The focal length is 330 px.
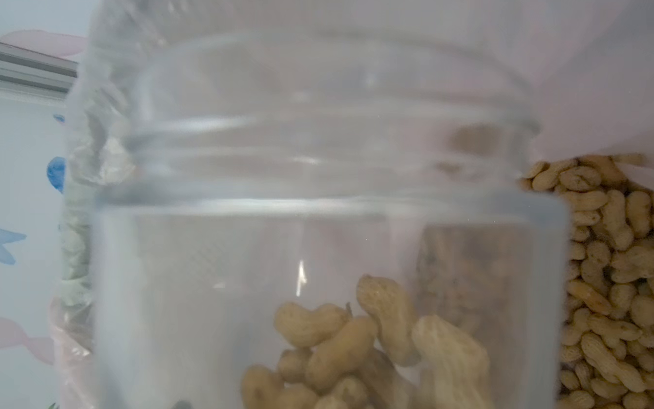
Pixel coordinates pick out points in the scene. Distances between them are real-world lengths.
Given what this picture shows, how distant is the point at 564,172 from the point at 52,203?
0.487 m

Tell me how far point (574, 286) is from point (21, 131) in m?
0.553

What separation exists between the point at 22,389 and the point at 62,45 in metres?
0.348

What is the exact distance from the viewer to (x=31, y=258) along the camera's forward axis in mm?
318

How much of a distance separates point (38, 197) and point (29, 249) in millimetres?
57

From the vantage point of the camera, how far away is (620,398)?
23.7cm

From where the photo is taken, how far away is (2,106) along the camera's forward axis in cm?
36.0

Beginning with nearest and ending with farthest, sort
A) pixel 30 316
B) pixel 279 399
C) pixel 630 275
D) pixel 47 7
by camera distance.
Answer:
pixel 279 399
pixel 630 275
pixel 30 316
pixel 47 7

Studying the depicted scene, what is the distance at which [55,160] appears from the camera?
0.374 metres

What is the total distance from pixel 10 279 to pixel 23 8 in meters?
0.258

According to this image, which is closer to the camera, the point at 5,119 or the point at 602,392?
the point at 602,392

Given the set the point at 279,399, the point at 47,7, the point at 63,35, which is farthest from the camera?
the point at 63,35

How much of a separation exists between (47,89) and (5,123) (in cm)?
6.3

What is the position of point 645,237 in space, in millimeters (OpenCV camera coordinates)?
(215, 22, 225)

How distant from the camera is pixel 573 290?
0.797 ft

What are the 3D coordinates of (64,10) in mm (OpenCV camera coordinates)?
(-280, -193, 360)

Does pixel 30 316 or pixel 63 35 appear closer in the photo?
pixel 30 316

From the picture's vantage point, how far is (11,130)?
0.356 metres

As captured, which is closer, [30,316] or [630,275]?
[630,275]

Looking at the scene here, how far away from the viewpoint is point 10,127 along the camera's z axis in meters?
0.358

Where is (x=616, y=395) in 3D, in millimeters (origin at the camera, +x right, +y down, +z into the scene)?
(212, 131, 236)

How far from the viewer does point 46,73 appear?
38.9cm

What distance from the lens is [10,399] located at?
262 mm
